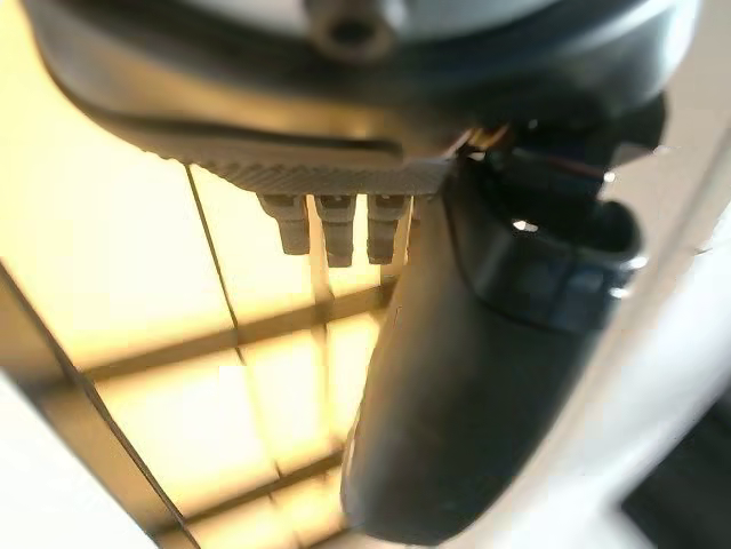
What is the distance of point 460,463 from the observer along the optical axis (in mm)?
68

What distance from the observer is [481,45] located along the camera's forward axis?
4.5 centimetres

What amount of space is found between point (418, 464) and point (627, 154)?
0.07 m

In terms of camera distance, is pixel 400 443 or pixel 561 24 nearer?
pixel 561 24

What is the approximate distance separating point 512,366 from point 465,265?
0.02 metres

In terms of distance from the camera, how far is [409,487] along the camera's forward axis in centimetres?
7.4

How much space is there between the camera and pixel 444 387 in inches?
2.27

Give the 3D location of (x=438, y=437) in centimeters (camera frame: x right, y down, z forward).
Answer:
(1.0, 2.7, 6.4)

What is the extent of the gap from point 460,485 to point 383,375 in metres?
0.03

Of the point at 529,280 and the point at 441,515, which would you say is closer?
the point at 529,280

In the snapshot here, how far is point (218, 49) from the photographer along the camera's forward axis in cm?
4.0

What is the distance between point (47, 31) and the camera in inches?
1.52

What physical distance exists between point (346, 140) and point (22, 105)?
216 millimetres

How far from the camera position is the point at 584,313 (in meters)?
0.04

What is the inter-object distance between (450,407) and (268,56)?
56 mm

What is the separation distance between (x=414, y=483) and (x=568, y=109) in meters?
0.07

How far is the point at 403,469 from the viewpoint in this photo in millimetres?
71

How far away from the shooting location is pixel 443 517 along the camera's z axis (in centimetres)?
7.8

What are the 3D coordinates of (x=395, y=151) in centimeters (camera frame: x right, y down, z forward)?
(0.2, -2.2, 5.5)

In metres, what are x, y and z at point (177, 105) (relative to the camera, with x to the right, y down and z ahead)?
(-0.026, -0.023, 0.045)

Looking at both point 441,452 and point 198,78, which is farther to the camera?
point 441,452
